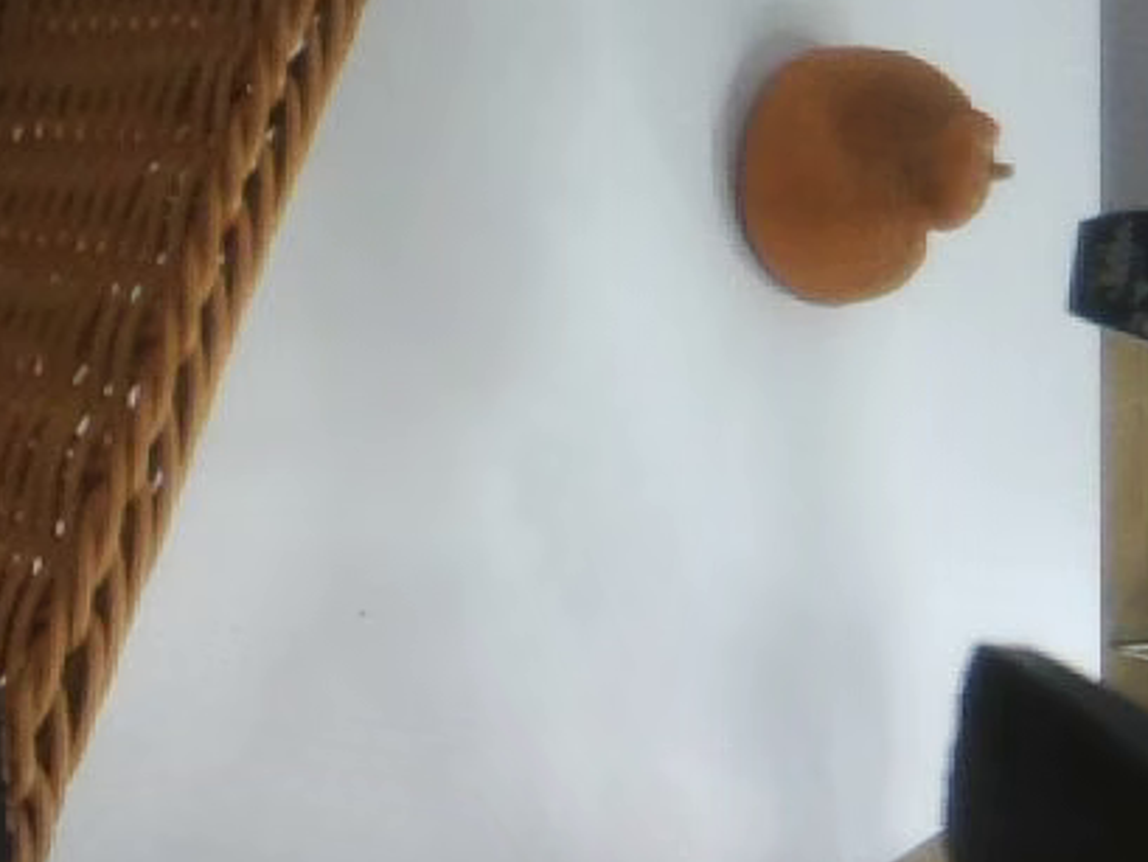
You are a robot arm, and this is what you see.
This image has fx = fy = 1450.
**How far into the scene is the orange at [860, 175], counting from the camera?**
Roughly 47.4 centimeters

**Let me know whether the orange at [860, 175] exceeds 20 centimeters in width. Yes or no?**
No

